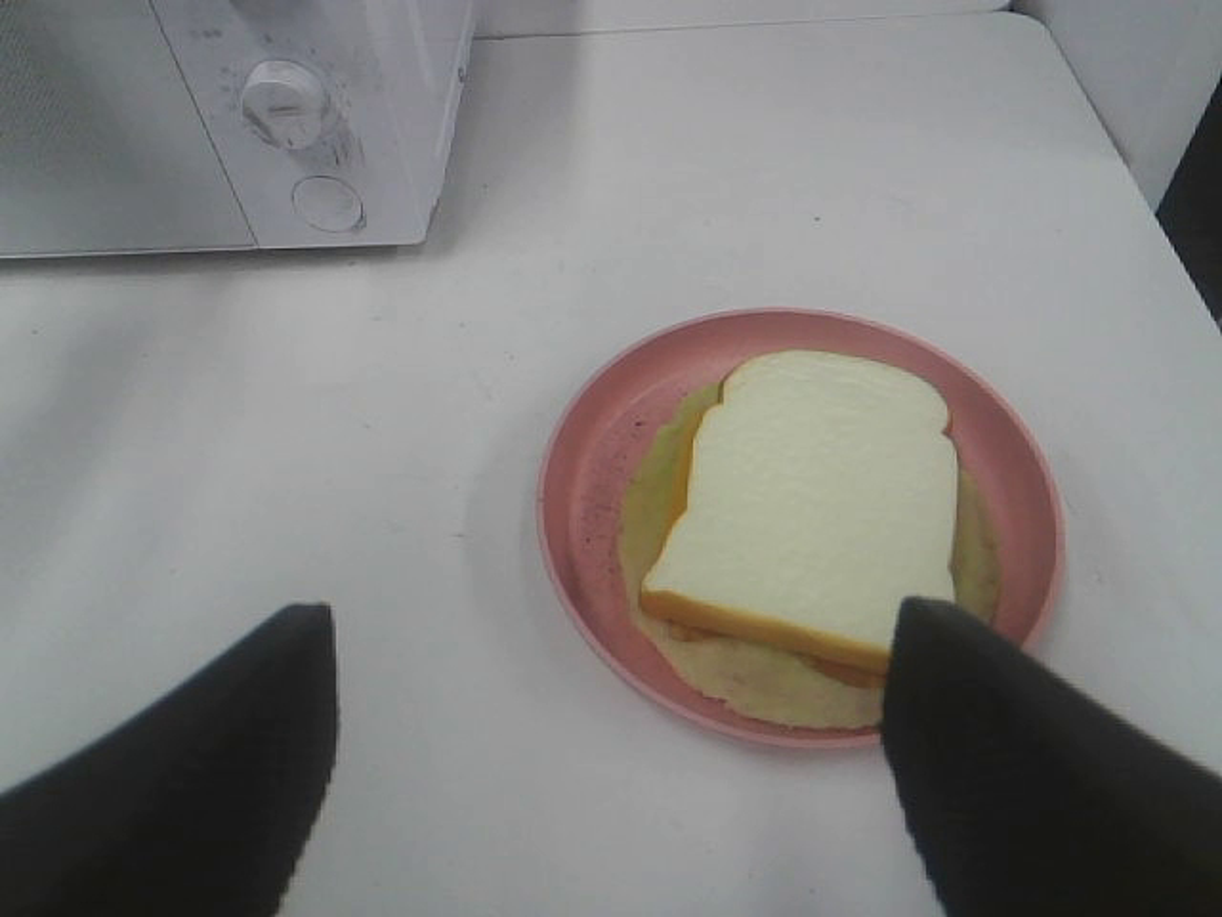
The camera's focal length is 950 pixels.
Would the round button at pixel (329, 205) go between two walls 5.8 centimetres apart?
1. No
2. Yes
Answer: 2. Yes
